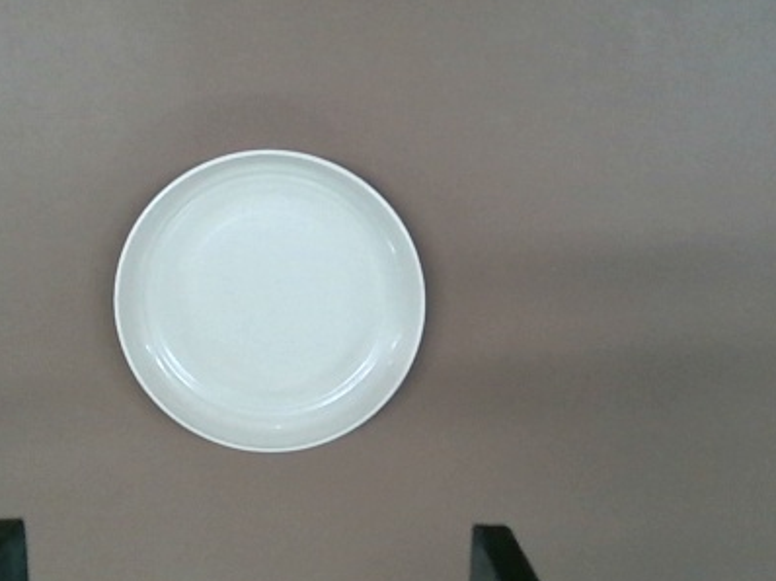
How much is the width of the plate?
about 19.7 cm

